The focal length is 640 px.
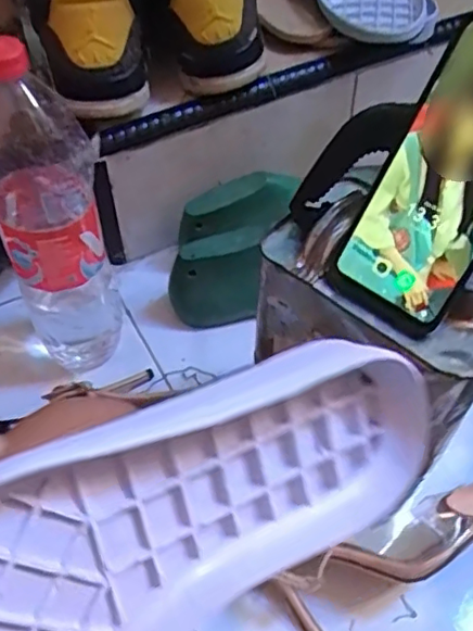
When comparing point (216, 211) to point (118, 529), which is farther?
point (216, 211)

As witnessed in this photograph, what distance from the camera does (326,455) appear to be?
0.260 m

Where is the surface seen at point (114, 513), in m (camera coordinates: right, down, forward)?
(-0.040, 0.065, 0.208)

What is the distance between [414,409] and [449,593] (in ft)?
1.061

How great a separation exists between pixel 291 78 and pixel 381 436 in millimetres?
511

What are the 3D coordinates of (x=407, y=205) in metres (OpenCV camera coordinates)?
(0.102, -0.064, 0.391)

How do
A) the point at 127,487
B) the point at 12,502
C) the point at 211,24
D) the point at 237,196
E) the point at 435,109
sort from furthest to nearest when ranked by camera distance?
the point at 237,196
the point at 211,24
the point at 435,109
the point at 127,487
the point at 12,502

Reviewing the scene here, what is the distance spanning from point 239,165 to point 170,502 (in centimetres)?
55.7

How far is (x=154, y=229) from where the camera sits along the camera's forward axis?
736 millimetres

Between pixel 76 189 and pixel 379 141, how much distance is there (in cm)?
26.8

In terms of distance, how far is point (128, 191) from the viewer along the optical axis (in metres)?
0.681

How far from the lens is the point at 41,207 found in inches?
22.15

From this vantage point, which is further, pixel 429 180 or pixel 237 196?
pixel 237 196

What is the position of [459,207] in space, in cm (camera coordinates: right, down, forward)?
(12.9, -6.1, 38.0)

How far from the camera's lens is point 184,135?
0.663 metres

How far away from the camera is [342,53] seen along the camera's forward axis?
70.4 centimetres

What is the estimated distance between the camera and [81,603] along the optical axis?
0.202 m

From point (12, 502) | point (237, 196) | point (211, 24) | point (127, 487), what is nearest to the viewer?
point (12, 502)

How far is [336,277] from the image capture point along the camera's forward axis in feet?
1.378

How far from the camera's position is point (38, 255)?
0.518 meters

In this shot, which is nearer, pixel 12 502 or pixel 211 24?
pixel 12 502

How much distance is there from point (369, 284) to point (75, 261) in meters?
0.257

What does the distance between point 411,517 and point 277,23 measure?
513mm
